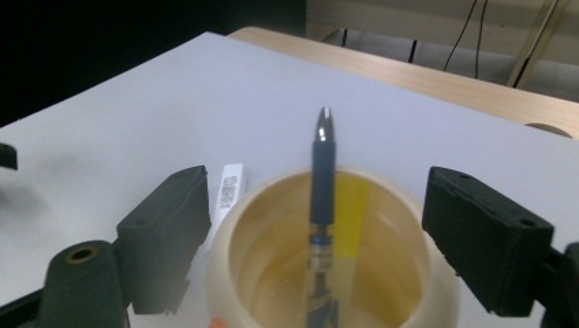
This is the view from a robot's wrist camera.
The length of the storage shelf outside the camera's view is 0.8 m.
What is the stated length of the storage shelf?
0.8 m
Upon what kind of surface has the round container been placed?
A white tabletop
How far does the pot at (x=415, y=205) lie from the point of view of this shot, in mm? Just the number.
125
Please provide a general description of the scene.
A pen stands upright at a round, cream-coloured container, with dark gripper fingers on either side. A slim white item bearing a printed label lies nearby. Cables and a pale wooden edge are visible in the background.
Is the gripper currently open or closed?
The gripper is open.
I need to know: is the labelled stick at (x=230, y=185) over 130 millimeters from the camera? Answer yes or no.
yes
